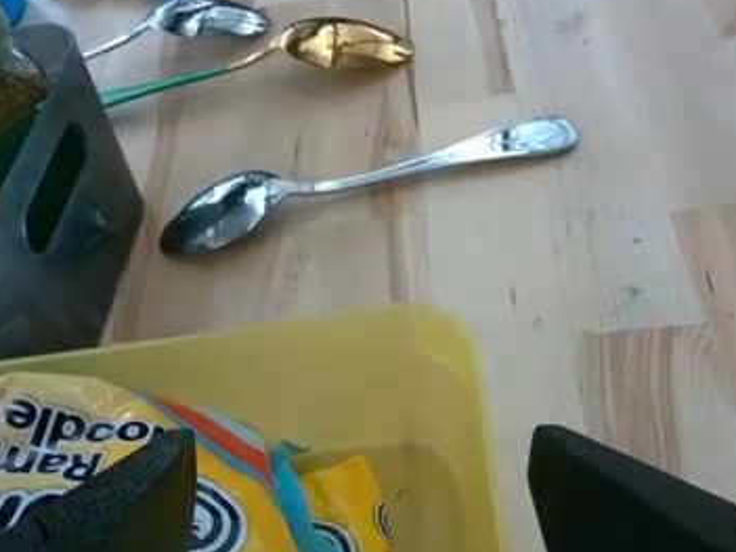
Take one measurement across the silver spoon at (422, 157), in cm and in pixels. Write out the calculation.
Actual span ≈ 17.5 cm
Endpoints: (164, 229), (564, 118)
Apparent span = sqrt((564 - 164)^2 + (229 - 118)^2) = 415 px
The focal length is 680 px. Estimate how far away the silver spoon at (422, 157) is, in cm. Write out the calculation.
Depth = focal length * actual span / apparent span = 680 * 17.5 / 415 = 28.7 cm
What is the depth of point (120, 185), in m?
0.30
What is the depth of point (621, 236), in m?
0.25
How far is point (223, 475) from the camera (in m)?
0.14
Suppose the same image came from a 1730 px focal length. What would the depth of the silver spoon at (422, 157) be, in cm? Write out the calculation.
Depth = focal length * actual span / apparent span = 1730 * 17.5 / 415 = 73.0 cm
